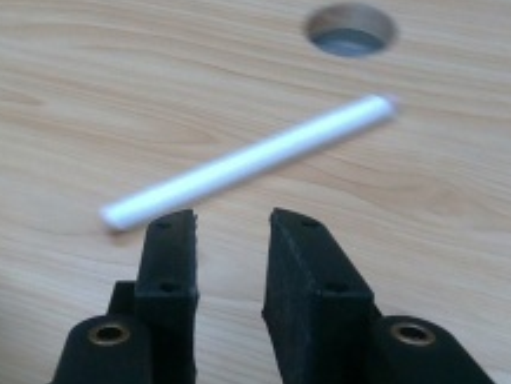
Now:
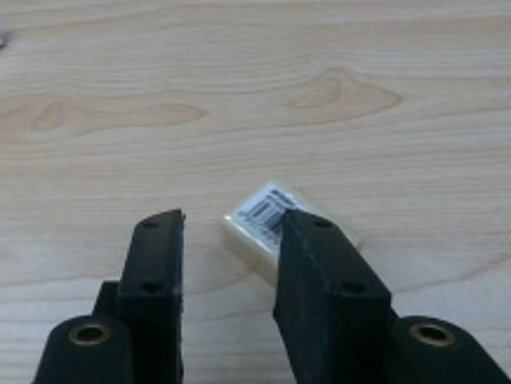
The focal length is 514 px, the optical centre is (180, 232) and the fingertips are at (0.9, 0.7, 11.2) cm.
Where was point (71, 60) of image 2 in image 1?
[459, 151]
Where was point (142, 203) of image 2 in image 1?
out of view
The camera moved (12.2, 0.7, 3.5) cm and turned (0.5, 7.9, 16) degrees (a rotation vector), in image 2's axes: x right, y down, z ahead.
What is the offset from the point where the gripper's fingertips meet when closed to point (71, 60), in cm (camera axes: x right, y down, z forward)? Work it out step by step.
In image 1: (459, 151)
Lens distortion: small
Corrected for the turn = (459, 151) rotated by (-0.5, -7.9, -16) degrees = (344, 100)
Shift in x = 344 − 71 = 273 px
Pixels from centre = 344 − 180 = 164 px
Depth = (focal length × move right − pixels from centre × move ahead) / shift = (514 × 12.2 − 164 × 3.5) / 273 = (6270.8 − 574) / 273 = 5696.8 / 273 = 20.9 cm
Right of the camera = (x − centre x) × depth / focal length = (71 − 180) × 20.9 / 514 = -4.4 cm
Down from the camera = (y − centre y) × depth / focal length = (60 − 232) × 20.9 / 514 = -7.0 cm
From the fingertips = (right, down, depth) − fingertips = (-4.4, -7.0, 20.9) − (0.9, 0.7, 11.2) = (-5.3, -7.7, 9.7) cm
Would the fingertips close on that exact spot? no
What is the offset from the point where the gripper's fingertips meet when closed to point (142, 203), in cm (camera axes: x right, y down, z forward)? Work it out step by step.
In image 1: out of view, so can't triangulate
Depth by eye ≈ 16.4 cm
Right of the camera = (x − centre x) × depth / focal length = (142 − 180) × 16.4 / 514 = -1.2 cm
Down from the camera = (y − centre y) × depth / focal length = (203 − 232) × 16.4 / 514 = -0.9 cm
From the fingertips = (right, down, depth) − fingertips = (-1.2, -0.9, 16.4) − (0.9, 0.7, 11.2) = (-2.1, -1.6, 5.2) cm
Would the fingertips close on that exact spot? no
